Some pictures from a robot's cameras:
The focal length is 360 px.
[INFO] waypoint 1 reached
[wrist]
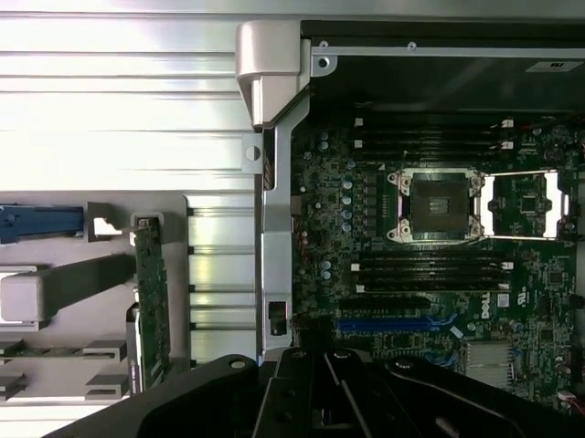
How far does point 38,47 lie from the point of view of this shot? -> 36.3 centimeters or so.
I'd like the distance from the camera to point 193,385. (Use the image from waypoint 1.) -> Looks like 8.9 centimeters.
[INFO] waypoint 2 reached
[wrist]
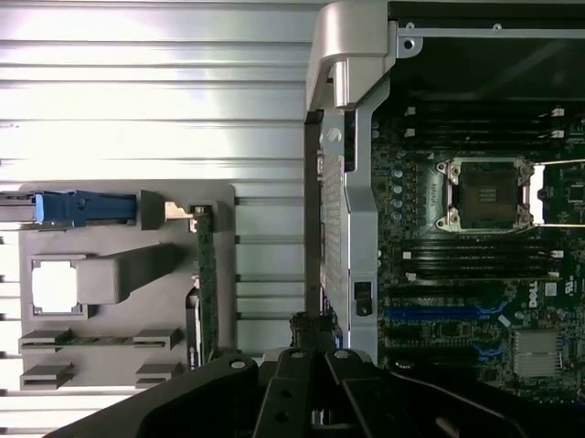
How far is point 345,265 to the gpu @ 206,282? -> Straight line: 14.2 centimeters.
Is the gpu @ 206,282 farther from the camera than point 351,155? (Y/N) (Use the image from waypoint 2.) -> Y
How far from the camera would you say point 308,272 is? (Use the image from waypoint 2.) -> I'd estimate 35.6 centimeters.
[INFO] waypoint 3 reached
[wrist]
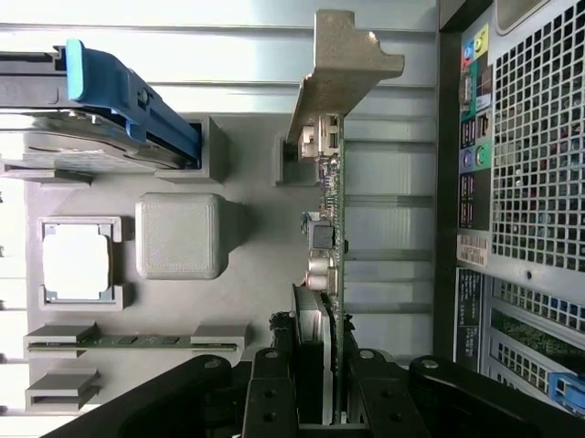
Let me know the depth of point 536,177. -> It's 17.4 centimeters away.
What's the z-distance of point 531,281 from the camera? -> Depth: 17.2 centimeters.
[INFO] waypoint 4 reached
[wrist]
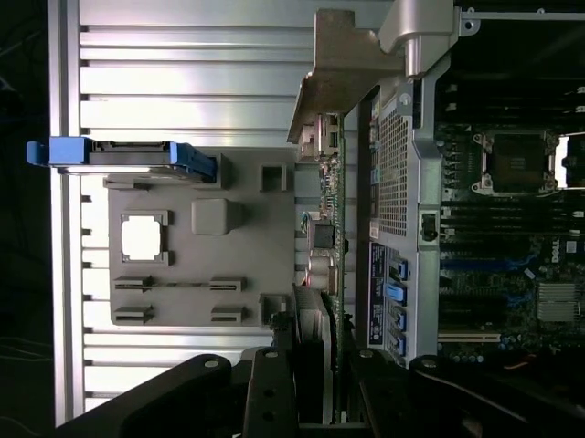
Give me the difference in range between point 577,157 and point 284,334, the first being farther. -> The gap is 27.8 centimeters.
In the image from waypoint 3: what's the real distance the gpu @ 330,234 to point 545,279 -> Around 10.7 centimeters, point to point.
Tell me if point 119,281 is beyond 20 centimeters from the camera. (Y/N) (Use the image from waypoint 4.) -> Y
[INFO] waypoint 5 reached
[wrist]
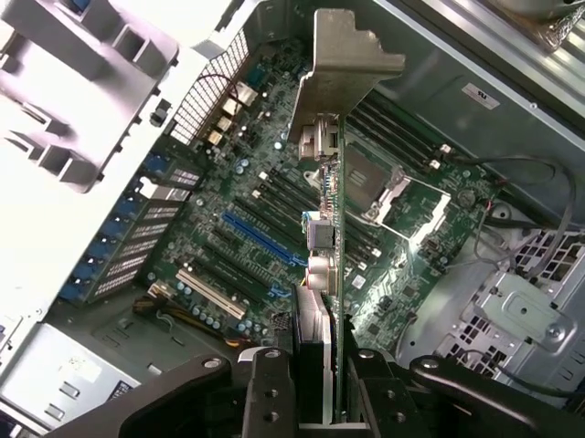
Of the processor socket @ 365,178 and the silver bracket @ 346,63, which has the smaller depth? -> The silver bracket is closest.
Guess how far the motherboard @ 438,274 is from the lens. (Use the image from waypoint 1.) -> The depth is 35.3 centimeters.
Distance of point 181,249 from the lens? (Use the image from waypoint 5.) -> It's 40.3 centimeters away.
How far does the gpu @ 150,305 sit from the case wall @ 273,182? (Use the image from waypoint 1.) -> Around 16.9 centimeters.
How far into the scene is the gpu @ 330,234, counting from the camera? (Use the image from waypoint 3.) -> Close to 13.7 centimeters.
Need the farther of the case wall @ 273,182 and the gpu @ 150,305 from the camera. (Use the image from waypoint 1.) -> The gpu is more distant.
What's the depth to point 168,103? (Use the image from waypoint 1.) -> That's 36.5 centimeters.
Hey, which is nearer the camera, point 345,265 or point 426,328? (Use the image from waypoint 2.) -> Point 345,265 sits closer.
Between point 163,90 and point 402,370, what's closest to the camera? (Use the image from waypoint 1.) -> Point 402,370, by the look of it.
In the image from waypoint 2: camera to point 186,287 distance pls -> 36.6 centimeters or so.
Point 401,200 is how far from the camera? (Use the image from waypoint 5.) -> The camera is 40.2 centimeters from point 401,200.
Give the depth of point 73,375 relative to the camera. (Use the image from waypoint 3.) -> The depth is 25.4 centimeters.
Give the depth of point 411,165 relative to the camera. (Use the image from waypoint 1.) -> Looks like 35.0 centimeters.
